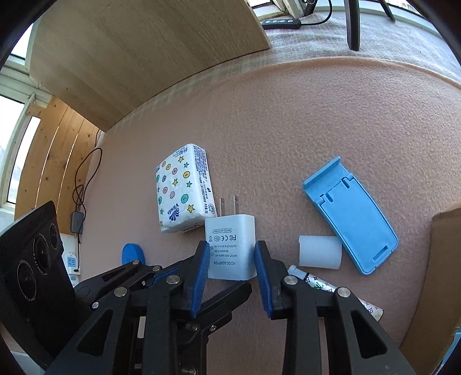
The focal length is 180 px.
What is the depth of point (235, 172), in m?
0.155
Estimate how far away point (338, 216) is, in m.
0.100
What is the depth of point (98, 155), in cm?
42.2
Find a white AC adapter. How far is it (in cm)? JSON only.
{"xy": [231, 237], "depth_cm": 12.0}
